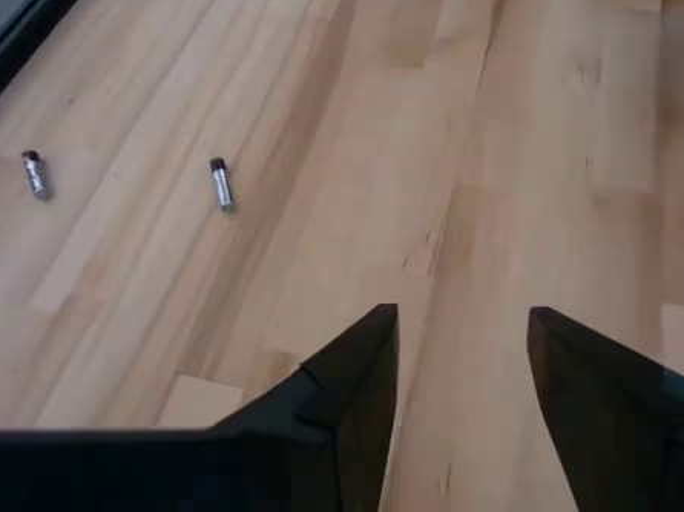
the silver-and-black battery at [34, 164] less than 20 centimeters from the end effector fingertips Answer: no
